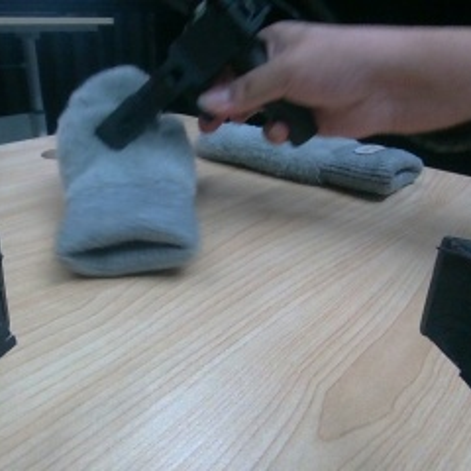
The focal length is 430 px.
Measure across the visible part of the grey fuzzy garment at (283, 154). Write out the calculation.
True span ≈ 21.1 cm
Endpoints: (199, 140), (416, 176)
Span in the image = √((416 - 199)² + (176 - 140)²) = 220 px
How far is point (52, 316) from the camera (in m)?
0.215
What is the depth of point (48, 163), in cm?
45.0
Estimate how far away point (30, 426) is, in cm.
15.6
